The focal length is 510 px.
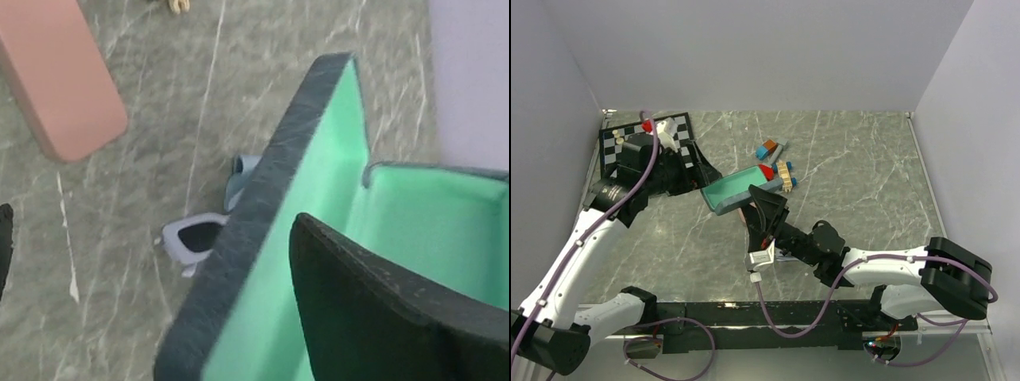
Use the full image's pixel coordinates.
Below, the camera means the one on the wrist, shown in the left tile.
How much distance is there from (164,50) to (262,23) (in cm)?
13.3

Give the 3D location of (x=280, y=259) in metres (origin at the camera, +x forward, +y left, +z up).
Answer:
(0.189, -0.009, -0.025)

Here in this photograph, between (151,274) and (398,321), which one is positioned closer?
(398,321)

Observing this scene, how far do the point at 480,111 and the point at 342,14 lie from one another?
0.932 feet

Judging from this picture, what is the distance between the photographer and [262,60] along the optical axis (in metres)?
0.540

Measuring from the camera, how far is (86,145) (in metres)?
0.372

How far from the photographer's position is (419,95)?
765mm

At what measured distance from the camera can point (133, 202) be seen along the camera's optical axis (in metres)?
0.440

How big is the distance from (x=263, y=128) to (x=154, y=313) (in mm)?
221

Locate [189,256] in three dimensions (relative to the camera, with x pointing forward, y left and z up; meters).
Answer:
(0.452, 0.059, -0.059)

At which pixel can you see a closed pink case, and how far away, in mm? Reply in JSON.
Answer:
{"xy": [41, 47], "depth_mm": 340}

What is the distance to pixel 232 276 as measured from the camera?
6.57 inches

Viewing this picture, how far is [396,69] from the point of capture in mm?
720

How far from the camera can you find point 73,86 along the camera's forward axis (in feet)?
1.183

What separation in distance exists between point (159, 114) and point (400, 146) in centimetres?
40.0

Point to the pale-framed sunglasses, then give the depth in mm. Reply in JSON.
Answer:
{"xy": [199, 235], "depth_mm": 474}

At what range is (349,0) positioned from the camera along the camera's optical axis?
0.639 m

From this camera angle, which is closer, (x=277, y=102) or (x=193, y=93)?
(x=193, y=93)

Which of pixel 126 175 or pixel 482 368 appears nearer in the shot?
pixel 482 368
